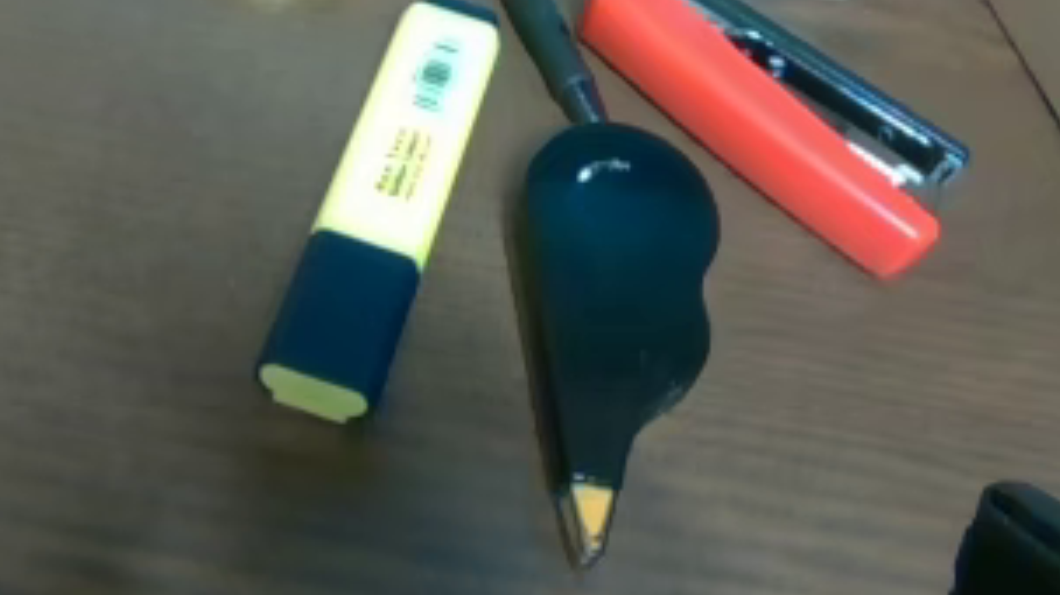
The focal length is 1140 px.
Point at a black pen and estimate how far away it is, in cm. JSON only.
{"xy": [536, 19], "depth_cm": 29.5}
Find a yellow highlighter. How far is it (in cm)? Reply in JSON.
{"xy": [334, 337], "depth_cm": 21.9}
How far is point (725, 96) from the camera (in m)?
0.28
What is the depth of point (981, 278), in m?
0.28
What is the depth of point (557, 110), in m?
0.29
